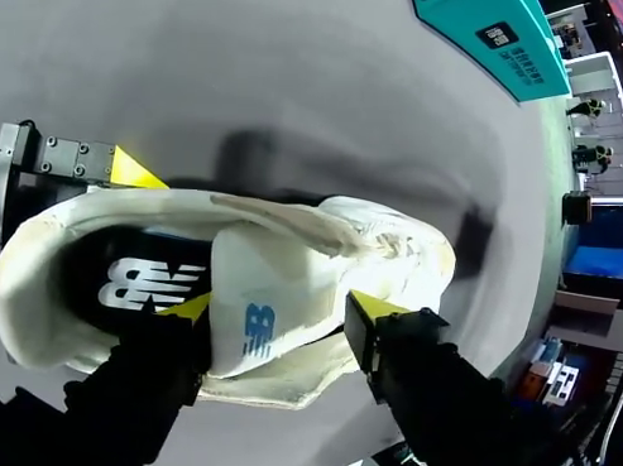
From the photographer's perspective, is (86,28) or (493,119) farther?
(493,119)

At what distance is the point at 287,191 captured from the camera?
7.56 inches

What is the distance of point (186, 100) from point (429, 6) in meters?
0.309

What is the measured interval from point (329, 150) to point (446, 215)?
0.167 m

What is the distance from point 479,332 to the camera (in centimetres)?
37.2

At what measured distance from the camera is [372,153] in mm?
222

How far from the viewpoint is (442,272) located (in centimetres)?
18.3

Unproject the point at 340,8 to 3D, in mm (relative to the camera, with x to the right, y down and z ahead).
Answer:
(36, -216, 193)

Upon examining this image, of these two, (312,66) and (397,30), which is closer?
(312,66)

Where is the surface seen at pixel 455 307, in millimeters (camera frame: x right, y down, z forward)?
(194, 105, 315)

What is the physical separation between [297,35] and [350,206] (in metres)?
0.149

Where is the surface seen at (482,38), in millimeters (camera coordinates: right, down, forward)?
(253, -256, 244)

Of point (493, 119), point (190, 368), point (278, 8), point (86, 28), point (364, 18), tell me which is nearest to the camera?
point (190, 368)

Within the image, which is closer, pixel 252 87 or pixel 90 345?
pixel 90 345

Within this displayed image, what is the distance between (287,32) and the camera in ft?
0.573

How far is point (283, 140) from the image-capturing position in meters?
0.186

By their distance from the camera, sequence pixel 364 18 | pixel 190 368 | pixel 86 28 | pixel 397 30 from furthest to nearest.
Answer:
pixel 397 30 → pixel 364 18 → pixel 86 28 → pixel 190 368

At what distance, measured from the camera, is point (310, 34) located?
0.184 metres

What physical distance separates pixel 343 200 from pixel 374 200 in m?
0.043

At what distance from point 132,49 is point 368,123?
203 millimetres

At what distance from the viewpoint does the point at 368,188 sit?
0.224 metres

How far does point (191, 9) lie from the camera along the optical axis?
13.7 cm

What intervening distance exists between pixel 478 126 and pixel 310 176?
0.929 ft
